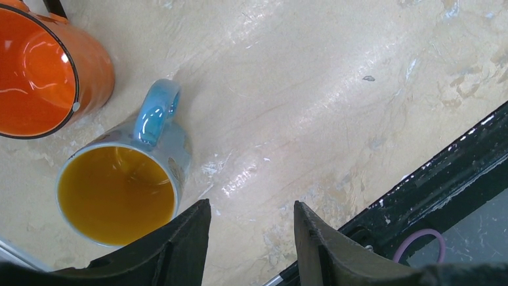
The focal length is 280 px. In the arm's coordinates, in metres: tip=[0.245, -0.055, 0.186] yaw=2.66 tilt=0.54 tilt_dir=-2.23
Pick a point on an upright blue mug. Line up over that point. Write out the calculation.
Upright blue mug: pixel (125, 190)
Going straight down, the gripper lands at: (240, 133)
Error right in the image: about -0.114 m
Error up in the image: about -0.045 m
Image right, in the arm's axes = (cos(yaw), sin(yaw)) = (cos(2.66), sin(2.66)) = (-0.886, 0.463)
Image up, in the arm's axes = (-sin(yaw), cos(yaw)) = (-0.463, -0.886)
Move = error right * image right + error up * image up = -0.114 * (-0.886, 0.463) + (-0.045) * (-0.463, -0.886) = (0.122, -0.013) m
Goal = tip + move = (0.245, -0.055) + (0.122, -0.013) = (0.367, -0.068) m
Distance to move = sqrt(0.122^2 + (-0.013)^2) = 0.123 m
Already lined up (within 0.02 m)? 0.123 >= 0.02, so no
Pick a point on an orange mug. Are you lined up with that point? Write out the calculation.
Orange mug: pixel (31, 72)
Going straight down, the gripper lands at: (240, 133)
Error right in the image: about -0.194 m
Error up in the image: about 0.065 m
Image right, in the arm's axes = (cos(yaw), sin(yaw)) = (cos(2.66), sin(2.66)) = (-0.886, 0.463)
Image up, in the arm's axes = (-sin(yaw), cos(yaw)) = (-0.463, -0.886)
Move = error right * image right + error up * image up = -0.194 * (-0.886, 0.463) + 0.065 * (-0.463, -0.886) = (0.142, -0.147) m
Goal = tip + move = (0.245, -0.055) + (0.142, -0.147) = (0.387, -0.202) m
Distance to move = sqrt(0.142^2 + (-0.147)^2) = 0.204 m
Lined up (within 0.02 m)? 0.204 >= 0.02, so no
